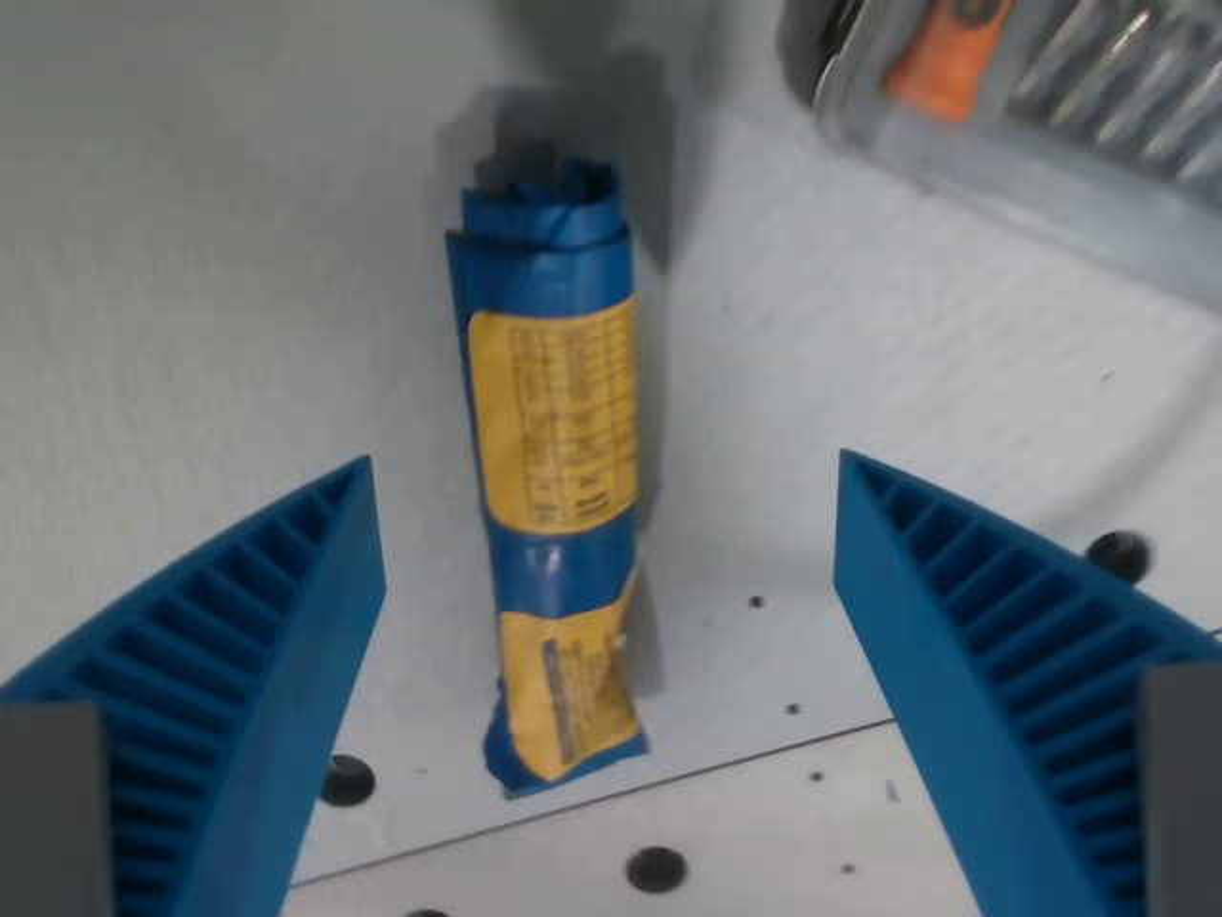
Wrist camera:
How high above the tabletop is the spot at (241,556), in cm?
14 cm

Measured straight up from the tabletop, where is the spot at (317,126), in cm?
0 cm

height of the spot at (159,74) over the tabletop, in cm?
0 cm

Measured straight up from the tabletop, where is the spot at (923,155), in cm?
2 cm

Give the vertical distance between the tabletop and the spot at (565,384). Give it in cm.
3 cm

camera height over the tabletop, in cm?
25 cm

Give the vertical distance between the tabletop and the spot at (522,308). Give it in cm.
3 cm

